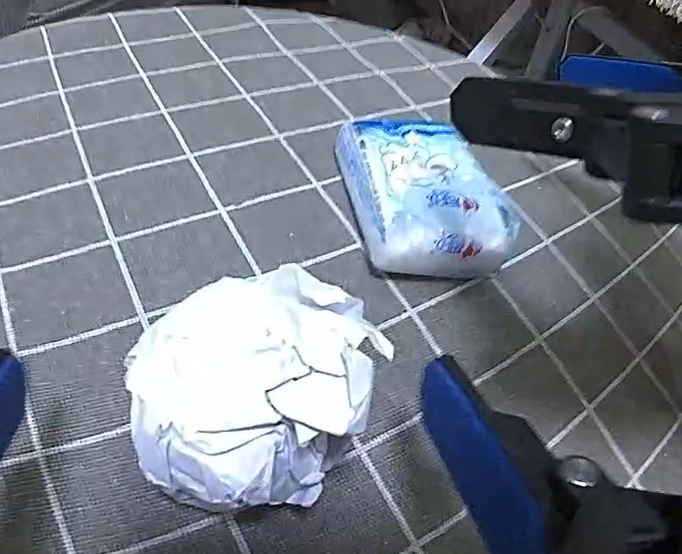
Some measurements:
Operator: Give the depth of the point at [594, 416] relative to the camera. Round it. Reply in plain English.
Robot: From the lens, the point at [594, 416] is about 17cm away.
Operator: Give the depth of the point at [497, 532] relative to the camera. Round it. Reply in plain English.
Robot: From the lens, the point at [497, 532] is about 8cm away.
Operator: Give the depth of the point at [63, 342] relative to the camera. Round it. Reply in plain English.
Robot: From the lens, the point at [63, 342] is about 14cm away.
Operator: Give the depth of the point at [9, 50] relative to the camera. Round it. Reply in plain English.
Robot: From the lens, the point at [9, 50] is about 21cm away.
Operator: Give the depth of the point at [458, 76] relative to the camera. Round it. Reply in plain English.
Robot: From the lens, the point at [458, 76] is about 30cm away.
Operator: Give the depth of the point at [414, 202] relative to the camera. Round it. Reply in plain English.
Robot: From the lens, the point at [414, 202] is about 18cm away.
